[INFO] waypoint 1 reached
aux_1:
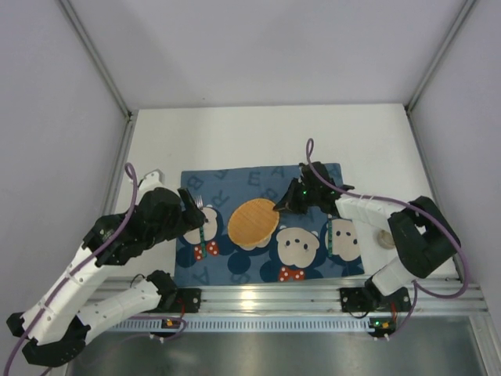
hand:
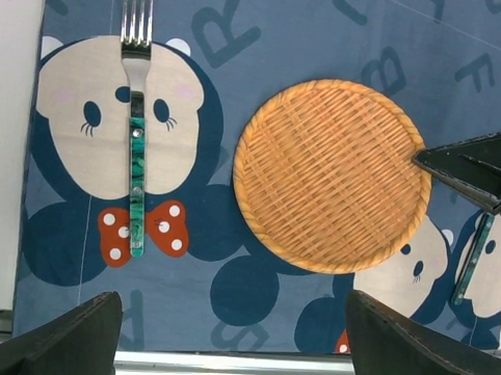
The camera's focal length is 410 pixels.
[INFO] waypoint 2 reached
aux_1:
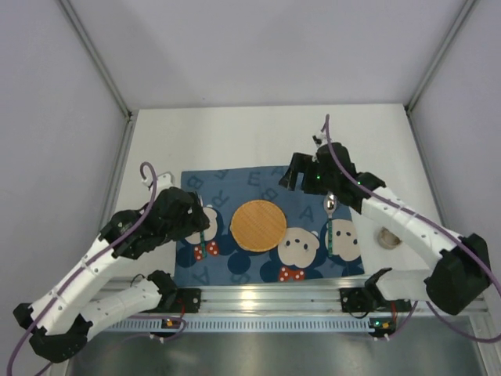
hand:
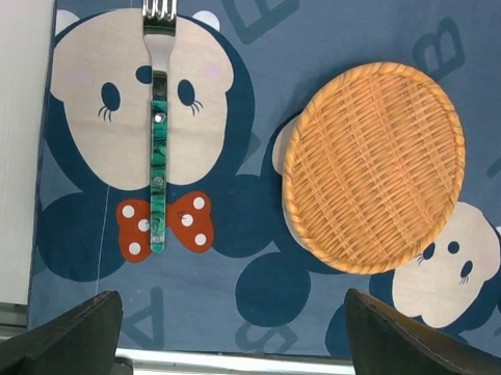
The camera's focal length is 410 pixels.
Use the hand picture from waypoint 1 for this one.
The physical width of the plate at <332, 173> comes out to 18.6 centimeters.
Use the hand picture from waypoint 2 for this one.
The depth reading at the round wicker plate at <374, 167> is 36.1 centimeters.
